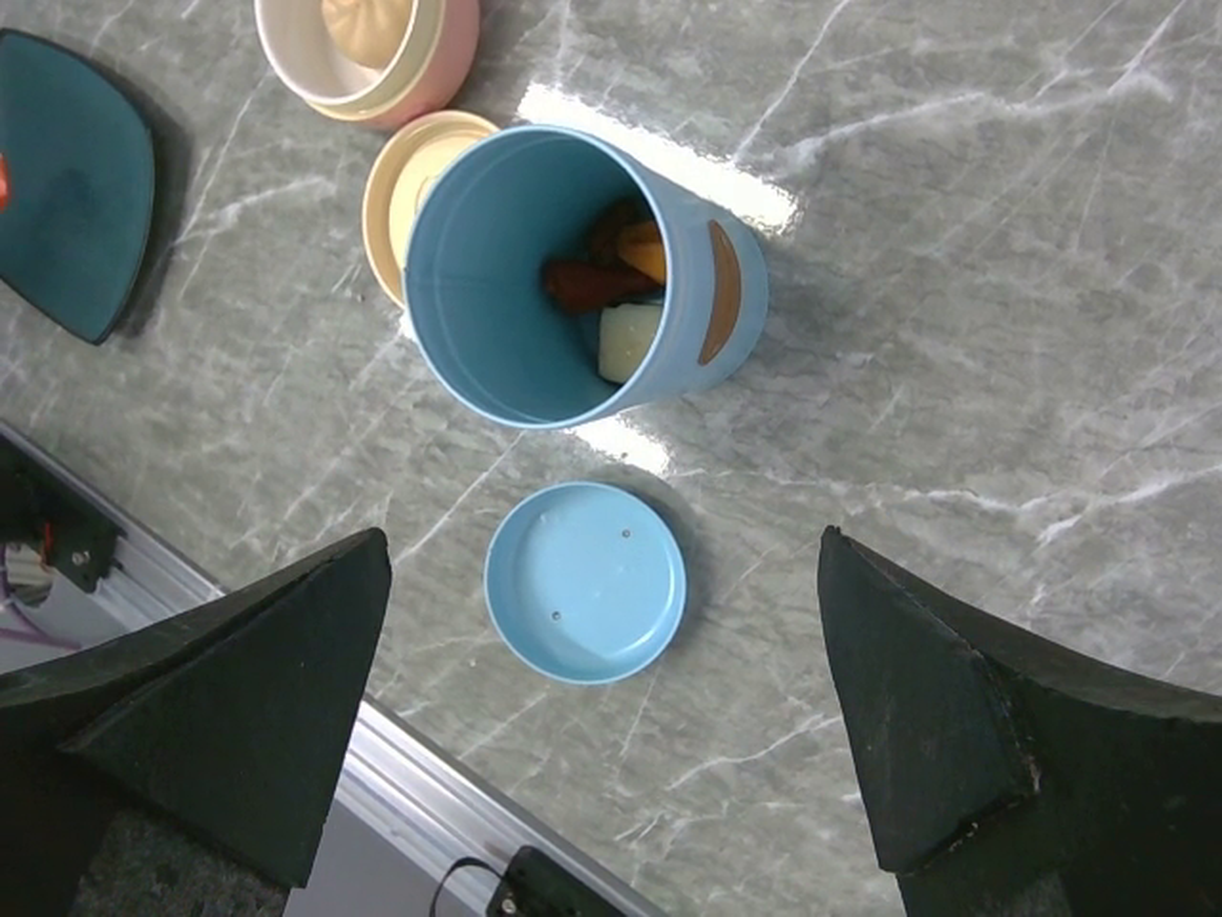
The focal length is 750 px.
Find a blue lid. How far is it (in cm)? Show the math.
Location: (583, 574)
Opposite edges: (585, 482), (585, 682)
Apparent size = 682 - 482 = 200 px
Real size ≈ 11.2 cm
Depth = focal length × real size / apparent size = 750 × 11.2 / 200 = 42.0 cm
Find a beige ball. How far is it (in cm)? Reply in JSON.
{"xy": [379, 33], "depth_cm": 39.2}
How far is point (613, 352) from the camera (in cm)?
38.8
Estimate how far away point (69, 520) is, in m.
0.614
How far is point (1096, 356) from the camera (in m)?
0.334
